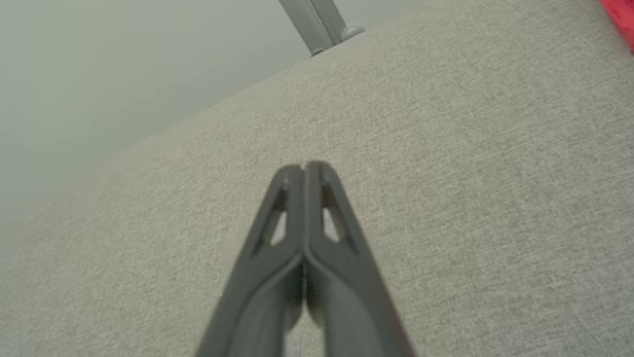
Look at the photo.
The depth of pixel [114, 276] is 351 millimetres.
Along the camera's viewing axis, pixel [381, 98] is 342 millimetres out.
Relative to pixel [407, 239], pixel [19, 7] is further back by 500 millimetres.
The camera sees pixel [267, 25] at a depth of 773 millimetres.
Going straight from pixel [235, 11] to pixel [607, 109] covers 621 millimetres.
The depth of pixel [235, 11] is 759 millimetres.
